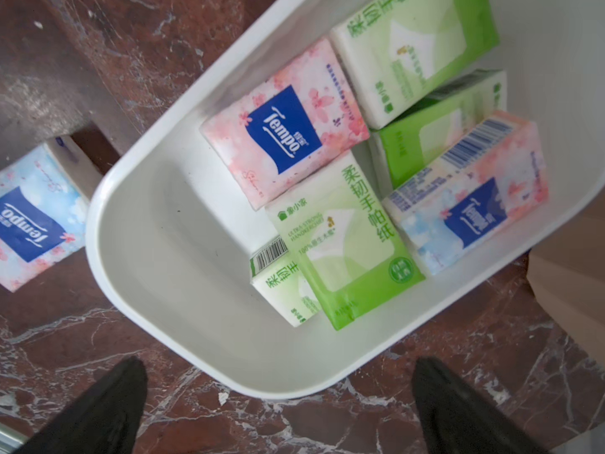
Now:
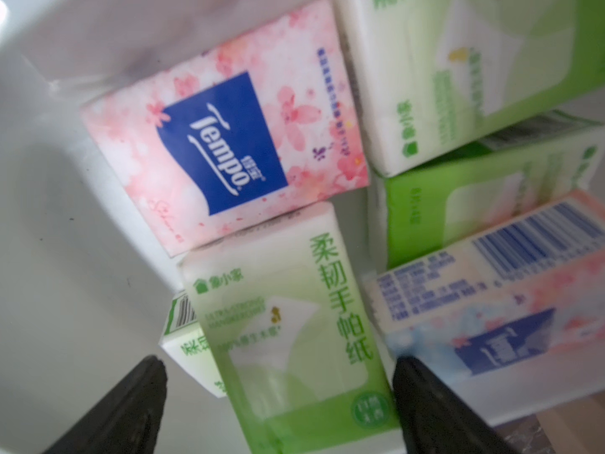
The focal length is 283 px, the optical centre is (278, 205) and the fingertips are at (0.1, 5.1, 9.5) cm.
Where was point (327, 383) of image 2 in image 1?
[370, 258]
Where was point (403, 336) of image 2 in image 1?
[410, 218]
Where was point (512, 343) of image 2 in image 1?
[479, 211]
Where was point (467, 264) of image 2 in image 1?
[439, 169]
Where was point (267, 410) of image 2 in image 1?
[336, 285]
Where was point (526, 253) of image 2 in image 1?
[471, 151]
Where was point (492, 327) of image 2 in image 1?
[461, 198]
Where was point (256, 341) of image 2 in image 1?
[321, 241]
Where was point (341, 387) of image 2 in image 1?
[379, 258]
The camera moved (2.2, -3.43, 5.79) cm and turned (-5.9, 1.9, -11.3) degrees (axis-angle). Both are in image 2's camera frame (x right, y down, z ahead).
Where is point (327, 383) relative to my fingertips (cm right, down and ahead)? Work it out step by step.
Match in image 1: (370, 258)
Lens distortion: small
Without the rotation = (370, 258) rotated by (5.9, -1.9, 11.3) degrees = (349, 244)
Disparity in y = 244 - 383 = -139 px
Pixels from centre = 244 - 205 = 39 px
Depth = (focal length * move down - pixels from centre * move ahead) / disparity = (283 * (-3.43) - 39 * 5.79) / (-139) = (-970.69 - 225.81) / (-139) = -1196.5 / (-139) = 8.6 cm
Right of the camera ~ 1.5 cm
Down from the camera ~ 5.1 cm
Offset = (right, down, depth) - fingertips = (1.5, 5.1, 8.6) - (0.1, 5.1, 9.5) = (1.4, 0.0, -0.9) cm
Between the fingers? yes
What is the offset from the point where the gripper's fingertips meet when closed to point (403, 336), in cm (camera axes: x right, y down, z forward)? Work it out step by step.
Match in image 1: (410, 218)
Lens distortion: small
Without the rotation = (410, 218) rotated by (5.9, -1.9, 11.3) degrees = (396, 213)
Disparity in y = 213 - 336 = -123 px
Pixels from centre = 213 - 205 = 8 px
Depth = (focal length * move down - pixels from centre * move ahead) / disparity = (283 * (-3.43) - 8 * 5.79) / (-123) = (-970.69 - 46.32) / (-123) = -1017.01 / (-123) = 8.3 cm
Right of the camera ~ 3.7 cm
Down from the camera ~ 3.6 cm
Offset = (right, down, depth) - fingertips = (3.7, 3.6, 8.3) - (0.1, 5.1, 9.5) = (3.6, -1.5, -1.2) cm
Between the fingers? no
